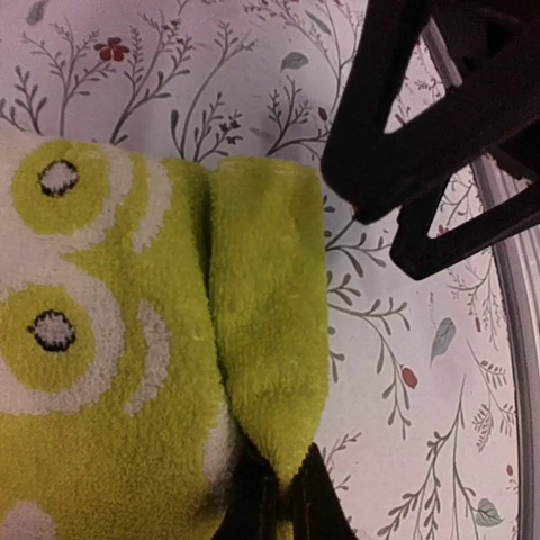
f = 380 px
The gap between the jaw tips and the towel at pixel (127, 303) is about 5.8cm.
